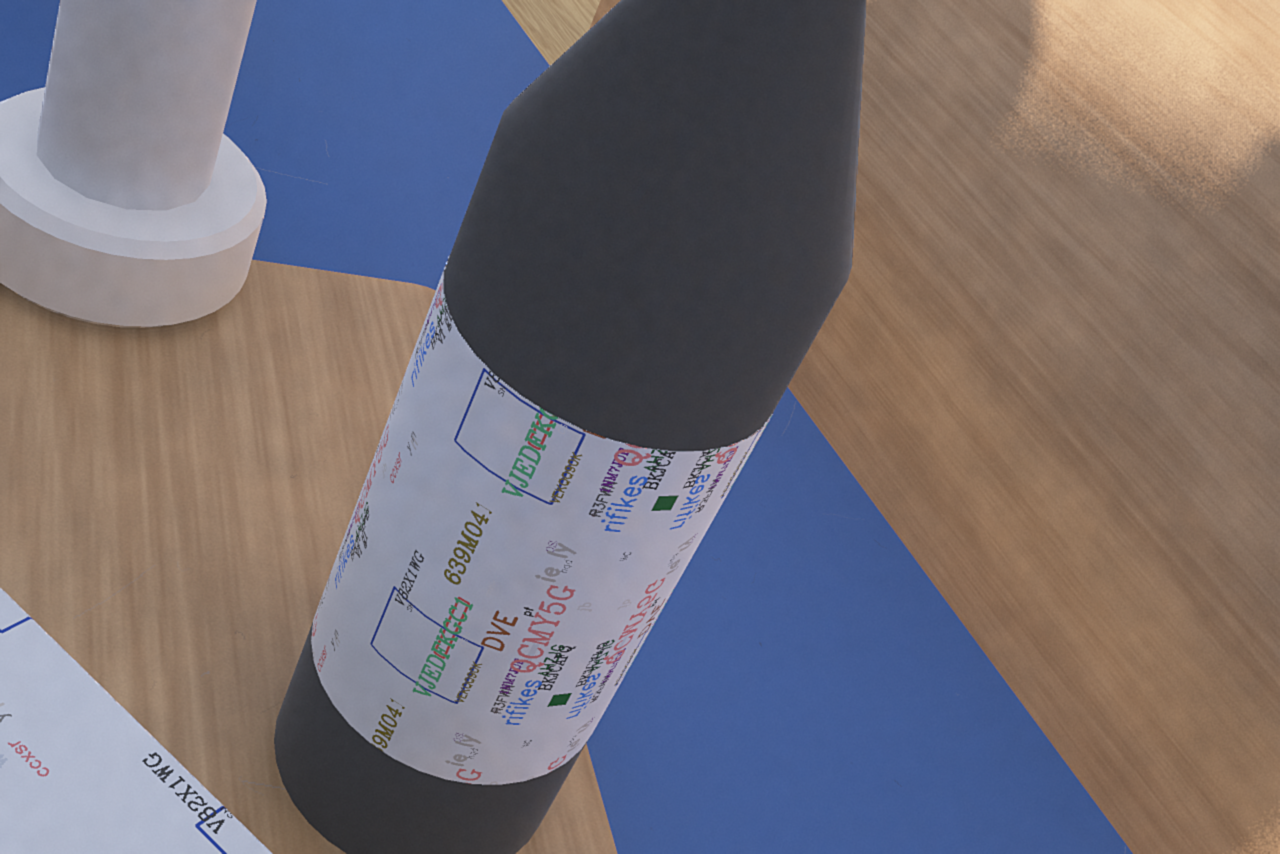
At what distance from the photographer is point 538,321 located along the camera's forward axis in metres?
0.299

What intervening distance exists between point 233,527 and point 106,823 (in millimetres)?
159

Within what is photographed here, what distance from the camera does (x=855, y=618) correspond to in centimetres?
54.1

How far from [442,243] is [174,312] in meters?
0.135

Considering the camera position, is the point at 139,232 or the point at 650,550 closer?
the point at 650,550

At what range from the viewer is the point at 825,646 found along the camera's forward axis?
1.722 feet

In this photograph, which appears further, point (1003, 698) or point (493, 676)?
point (1003, 698)

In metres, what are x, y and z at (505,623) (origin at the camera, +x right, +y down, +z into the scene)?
(-0.029, 0.042, 0.340)

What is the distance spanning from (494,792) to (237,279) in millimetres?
225

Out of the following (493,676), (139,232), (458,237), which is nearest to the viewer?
(458,237)

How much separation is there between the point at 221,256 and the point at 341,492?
0.286 ft

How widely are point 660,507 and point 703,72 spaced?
0.091 metres

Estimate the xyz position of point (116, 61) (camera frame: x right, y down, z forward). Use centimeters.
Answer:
(-15.3, -10.7, 46.5)

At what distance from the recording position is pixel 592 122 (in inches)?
11.30

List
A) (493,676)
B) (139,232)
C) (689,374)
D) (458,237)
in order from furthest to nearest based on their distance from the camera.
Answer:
(139,232), (493,676), (458,237), (689,374)

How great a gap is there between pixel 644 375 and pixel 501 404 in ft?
0.103

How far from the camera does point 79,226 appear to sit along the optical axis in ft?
1.581

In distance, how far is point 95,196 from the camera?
1.618ft

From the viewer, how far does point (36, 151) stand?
50.1 centimetres

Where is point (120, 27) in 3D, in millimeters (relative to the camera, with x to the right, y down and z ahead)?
(-150, -115, 458)

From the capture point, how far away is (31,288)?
0.493 metres

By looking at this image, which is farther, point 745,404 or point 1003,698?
point 1003,698

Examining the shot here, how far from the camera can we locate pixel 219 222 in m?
0.510
